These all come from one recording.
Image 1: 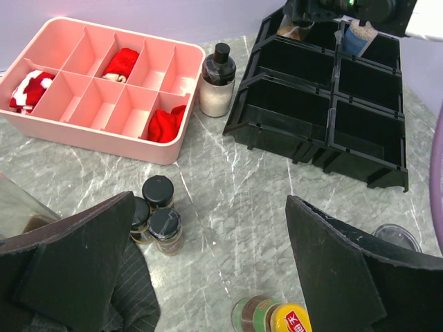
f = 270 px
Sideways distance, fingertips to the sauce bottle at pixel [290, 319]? right: 6 centimetres
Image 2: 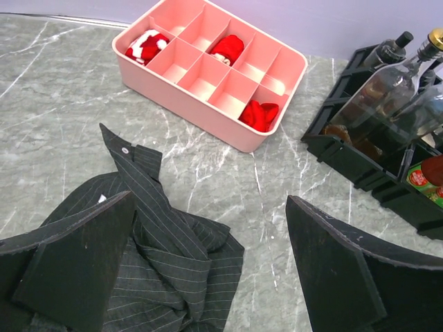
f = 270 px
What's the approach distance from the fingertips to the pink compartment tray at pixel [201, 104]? 27 centimetres
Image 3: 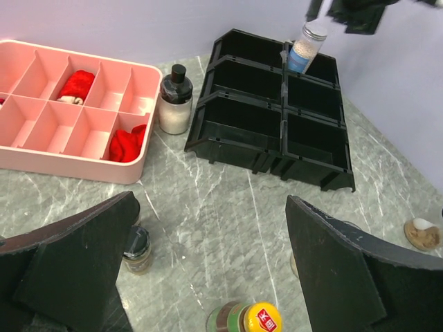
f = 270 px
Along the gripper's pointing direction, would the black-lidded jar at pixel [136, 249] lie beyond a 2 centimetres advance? yes
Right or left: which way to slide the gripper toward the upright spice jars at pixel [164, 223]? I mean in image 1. left
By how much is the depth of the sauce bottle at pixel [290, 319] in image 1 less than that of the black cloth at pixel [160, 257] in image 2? 8 centimetres
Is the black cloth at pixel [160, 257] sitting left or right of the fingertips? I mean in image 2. left
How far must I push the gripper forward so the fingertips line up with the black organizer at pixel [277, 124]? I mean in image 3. 35 centimetres
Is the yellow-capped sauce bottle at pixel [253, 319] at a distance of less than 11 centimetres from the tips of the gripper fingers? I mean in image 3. no
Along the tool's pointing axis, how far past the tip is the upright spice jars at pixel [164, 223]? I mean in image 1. 8 centimetres
